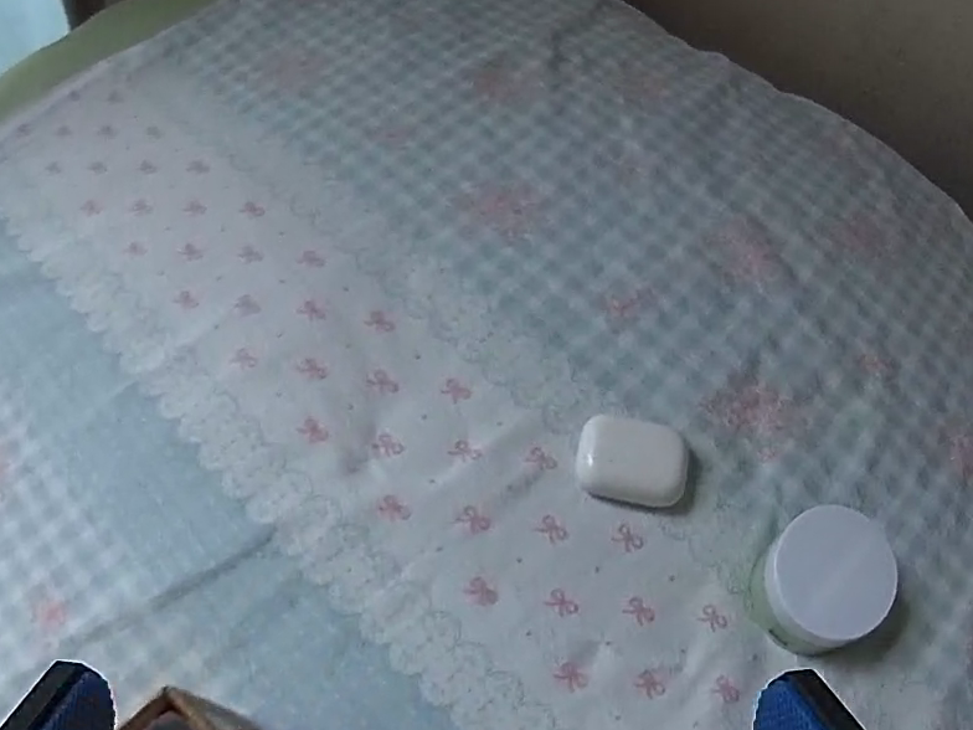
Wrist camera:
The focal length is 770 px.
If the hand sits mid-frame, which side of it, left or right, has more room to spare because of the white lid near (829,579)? left
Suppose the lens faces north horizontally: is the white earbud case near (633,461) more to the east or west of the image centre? east
